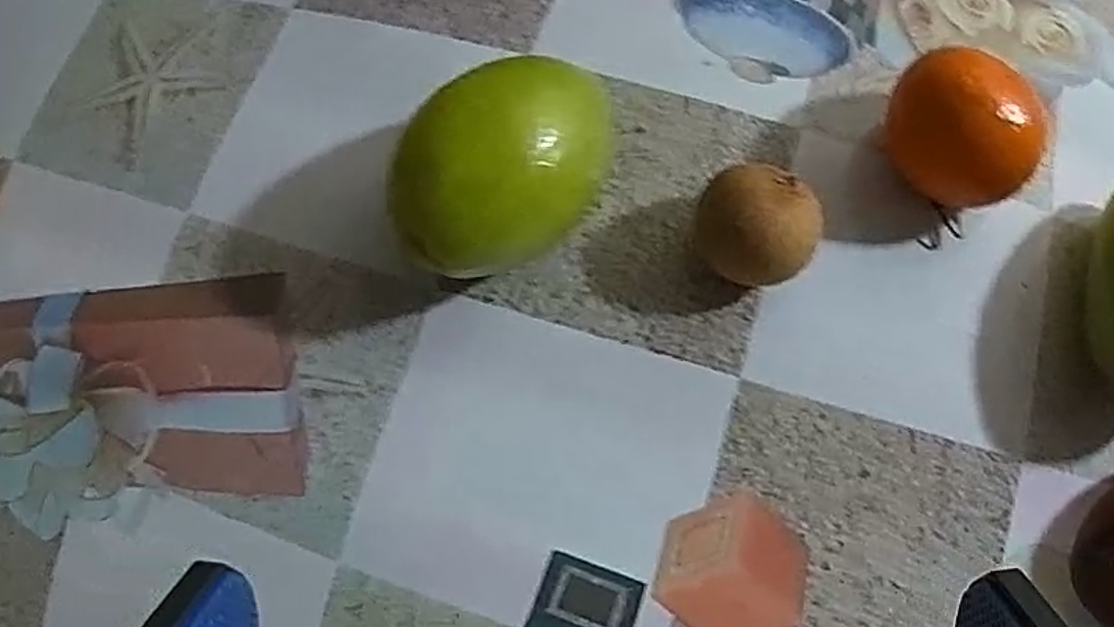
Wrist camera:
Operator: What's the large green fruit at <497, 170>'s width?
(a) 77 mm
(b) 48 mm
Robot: (b) 48 mm
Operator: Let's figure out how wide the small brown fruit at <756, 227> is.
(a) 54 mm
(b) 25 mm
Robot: (b) 25 mm
